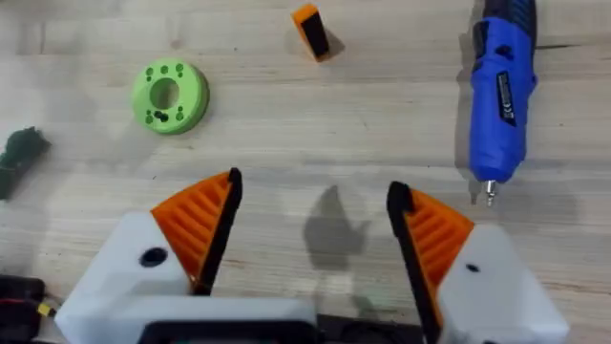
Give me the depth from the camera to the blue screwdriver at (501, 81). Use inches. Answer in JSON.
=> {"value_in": 12.1}
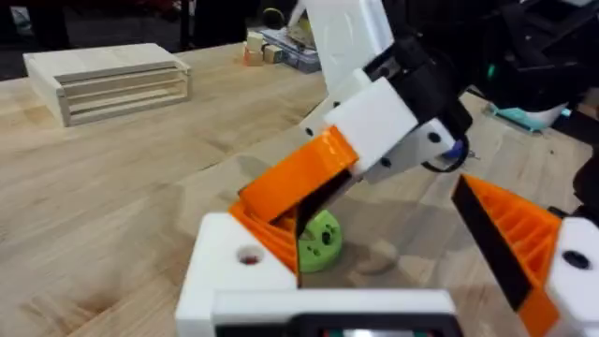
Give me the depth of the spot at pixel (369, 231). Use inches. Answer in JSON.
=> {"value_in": 15.8}
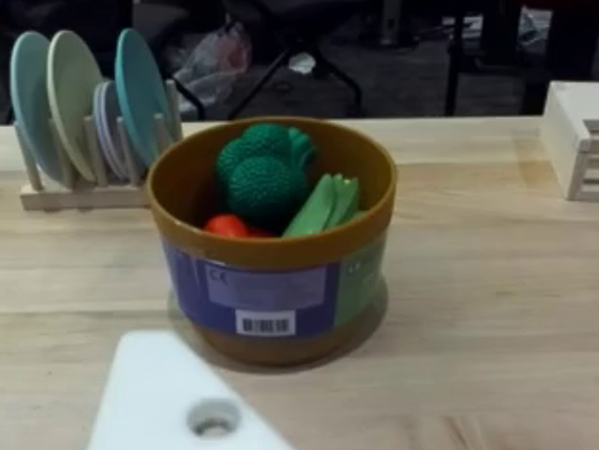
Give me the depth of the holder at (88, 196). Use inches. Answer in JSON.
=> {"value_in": 21.4}
